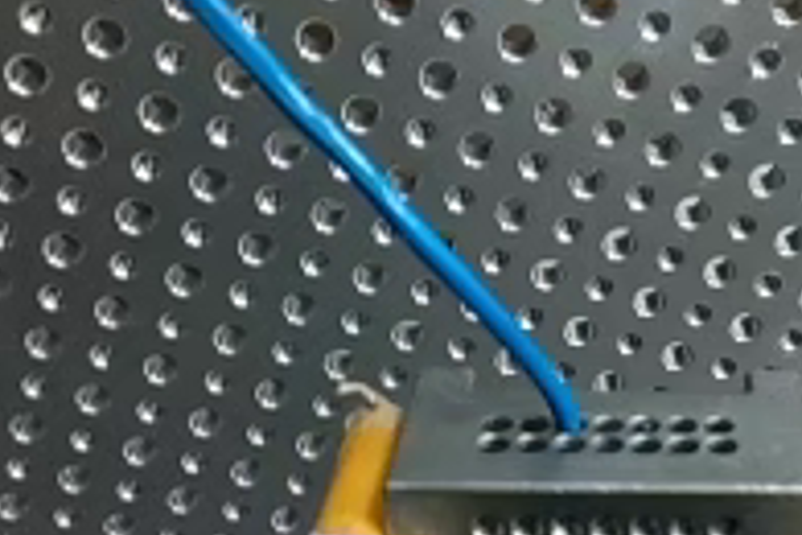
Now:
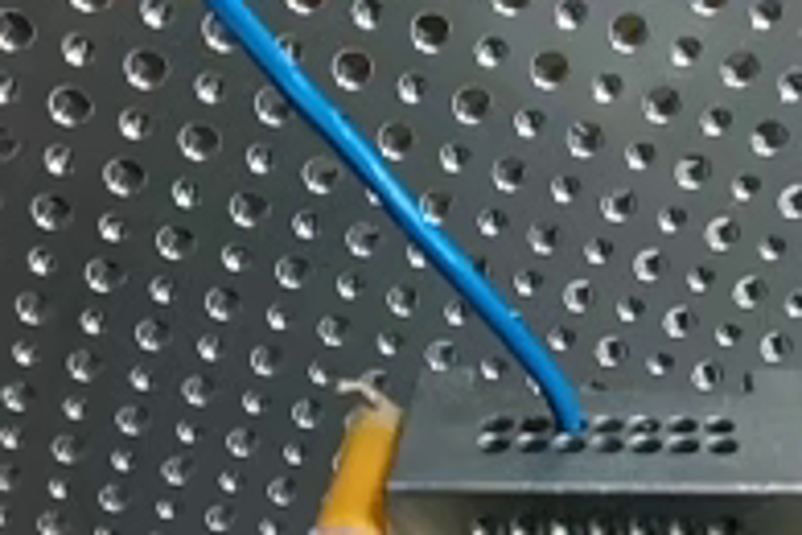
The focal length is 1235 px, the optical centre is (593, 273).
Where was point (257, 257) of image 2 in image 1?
[218, 233]
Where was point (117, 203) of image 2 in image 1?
[75, 176]
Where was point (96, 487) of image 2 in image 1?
[55, 468]
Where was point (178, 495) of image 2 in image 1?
[139, 477]
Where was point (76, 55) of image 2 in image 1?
[32, 23]
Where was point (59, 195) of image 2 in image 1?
[16, 167]
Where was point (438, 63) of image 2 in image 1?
[403, 35]
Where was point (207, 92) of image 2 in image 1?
[167, 63]
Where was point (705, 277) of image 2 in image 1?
[674, 257]
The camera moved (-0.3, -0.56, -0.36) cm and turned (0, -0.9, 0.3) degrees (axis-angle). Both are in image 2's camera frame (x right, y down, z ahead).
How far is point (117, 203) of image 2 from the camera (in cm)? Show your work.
Same point in image 1: (75, 176)
Lens distortion: small
With the camera's turn undone = (75, 176) rotated by (0, 0.9, -0.3) degrees = (97, 179)
Disparity in y = 179 - 203 = -24 px
Pixels from centre = 179 - 273 = -94 px
Depth = (focal length · move down - pixels from centre · move ahead) / disparity = (1235 · (-0.56) - (-94) · (-0.36)) / (-24) = (-691.6 - 33.84) / (-24) = -725.44 / (-24) = 30.2 cm
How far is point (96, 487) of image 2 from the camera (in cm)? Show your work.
Same point in image 1: (55, 468)
Lens distortion: small
With the camera's turn undone = (55, 468) rotated by (0, 0.9, -0.3) degrees = (79, 469)
Disparity in y = 469 - 487 = -18 px
Pixels from centre = 469 - 273 = 196 px
Depth = (focal length · move down - pixels from centre · move ahead) / disparity = (1235 · (-0.56) - 196 · (-0.36)) / (-18) = (-691.6 - (-70.56)) / (-18) = -621.04 / (-18) = 34.5 cm
